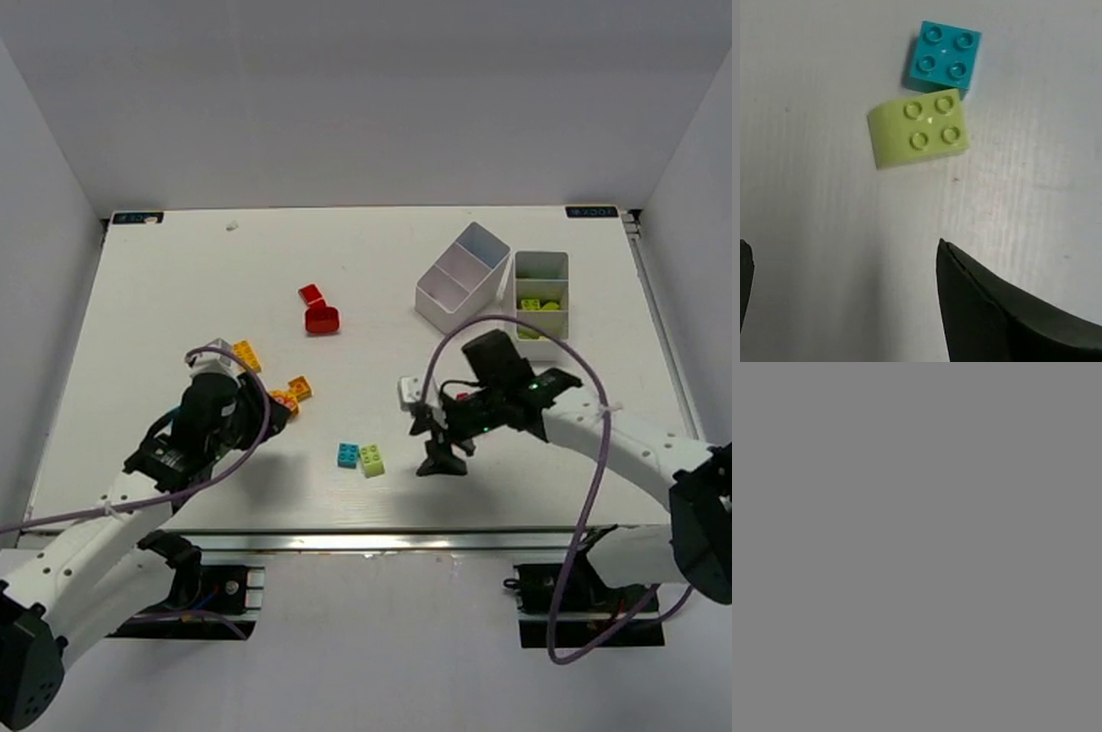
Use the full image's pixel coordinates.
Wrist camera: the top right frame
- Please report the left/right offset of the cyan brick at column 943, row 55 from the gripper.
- Right: 0.047 m
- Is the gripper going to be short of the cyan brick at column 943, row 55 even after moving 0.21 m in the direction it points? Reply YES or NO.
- NO
